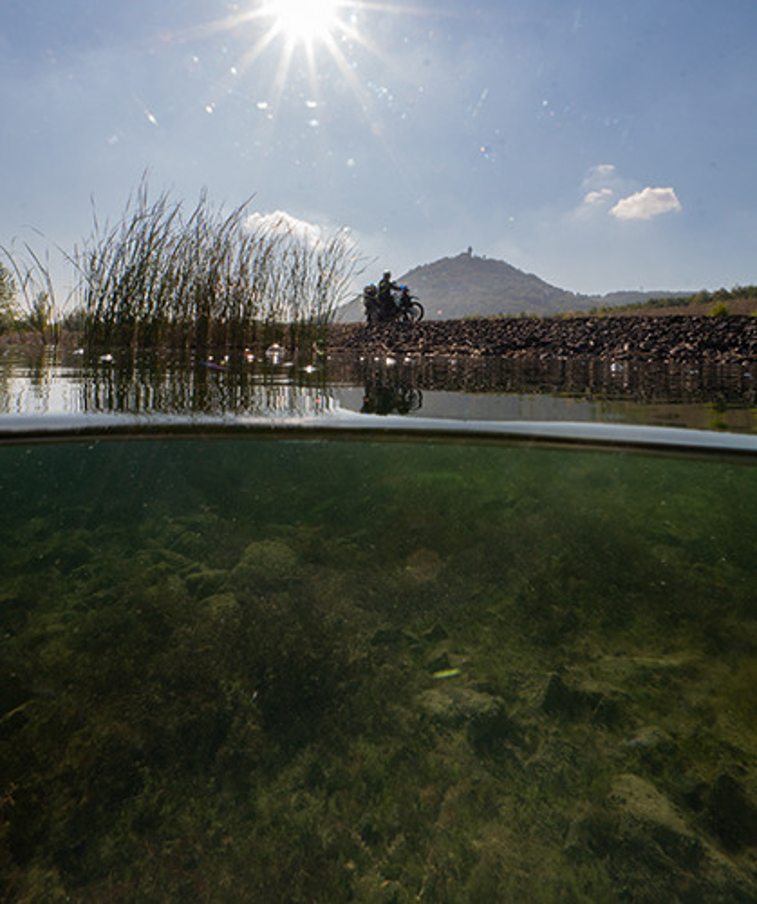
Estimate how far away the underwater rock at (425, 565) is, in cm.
272.3
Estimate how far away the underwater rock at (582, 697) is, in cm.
187.7
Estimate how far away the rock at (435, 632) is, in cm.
222.1
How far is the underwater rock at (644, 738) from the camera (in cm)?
171.8
